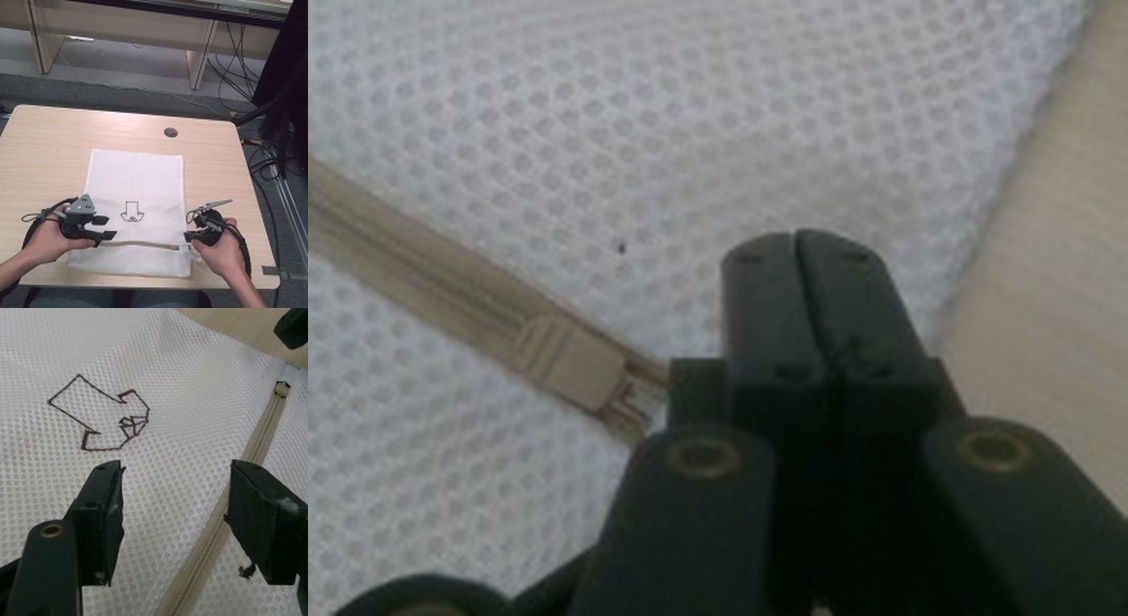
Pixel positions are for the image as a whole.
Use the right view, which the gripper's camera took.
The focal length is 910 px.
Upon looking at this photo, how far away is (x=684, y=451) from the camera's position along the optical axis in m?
0.072

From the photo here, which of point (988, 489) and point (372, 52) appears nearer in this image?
point (988, 489)

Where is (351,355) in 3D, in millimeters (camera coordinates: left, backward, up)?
(52, -128, -7)

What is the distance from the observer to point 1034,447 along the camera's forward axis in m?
0.070

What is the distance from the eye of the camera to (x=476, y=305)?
0.131 meters

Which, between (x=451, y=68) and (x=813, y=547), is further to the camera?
(x=451, y=68)

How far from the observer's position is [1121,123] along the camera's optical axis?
0.138 meters

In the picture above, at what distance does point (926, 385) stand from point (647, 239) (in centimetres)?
6.1

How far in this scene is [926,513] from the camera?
0.069m

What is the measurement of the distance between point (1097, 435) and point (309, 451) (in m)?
0.113

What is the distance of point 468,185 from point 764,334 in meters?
0.075

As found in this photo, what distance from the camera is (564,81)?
0.463 ft

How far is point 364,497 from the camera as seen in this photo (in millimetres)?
125

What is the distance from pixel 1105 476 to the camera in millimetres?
133

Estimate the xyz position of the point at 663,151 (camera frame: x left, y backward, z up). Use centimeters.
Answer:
(0.8, -13.9, 2.4)

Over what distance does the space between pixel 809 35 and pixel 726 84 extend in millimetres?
16

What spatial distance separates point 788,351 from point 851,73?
0.243 feet

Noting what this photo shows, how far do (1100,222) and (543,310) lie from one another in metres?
0.084

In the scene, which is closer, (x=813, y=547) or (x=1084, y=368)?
(x=813, y=547)

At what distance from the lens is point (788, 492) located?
78 mm

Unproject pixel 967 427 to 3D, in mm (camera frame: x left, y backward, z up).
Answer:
(-20, -73, -9)
